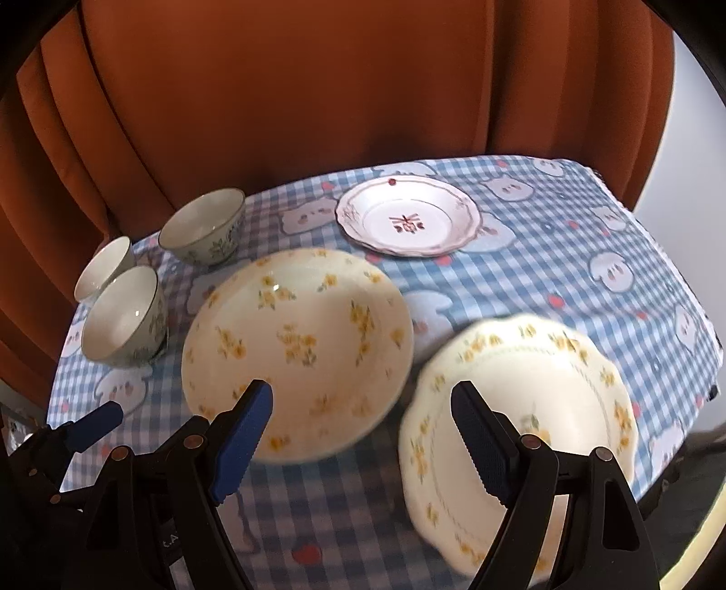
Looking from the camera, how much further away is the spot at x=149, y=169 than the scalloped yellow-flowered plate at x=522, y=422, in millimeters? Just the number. 131
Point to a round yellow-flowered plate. x=295, y=345
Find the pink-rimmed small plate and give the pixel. x=409, y=220
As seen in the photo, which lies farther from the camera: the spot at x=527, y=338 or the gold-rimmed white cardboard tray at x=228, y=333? Gold-rimmed white cardboard tray not found.
